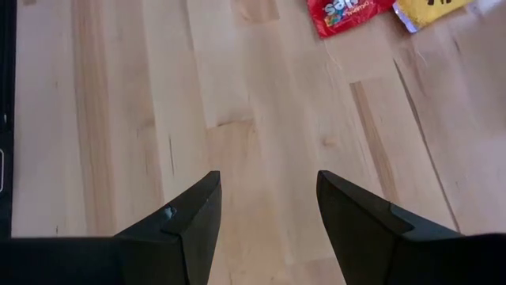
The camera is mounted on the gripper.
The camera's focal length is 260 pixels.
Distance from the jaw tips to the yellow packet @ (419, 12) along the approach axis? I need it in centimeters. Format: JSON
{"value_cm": 15.3}

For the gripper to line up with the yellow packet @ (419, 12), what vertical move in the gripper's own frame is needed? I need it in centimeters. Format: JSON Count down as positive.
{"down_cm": -8.3}

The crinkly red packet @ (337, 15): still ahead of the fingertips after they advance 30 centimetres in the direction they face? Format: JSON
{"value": false}

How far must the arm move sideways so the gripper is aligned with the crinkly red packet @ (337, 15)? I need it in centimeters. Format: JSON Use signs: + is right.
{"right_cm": 6.8}

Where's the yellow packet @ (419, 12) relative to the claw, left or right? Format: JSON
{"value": "right"}

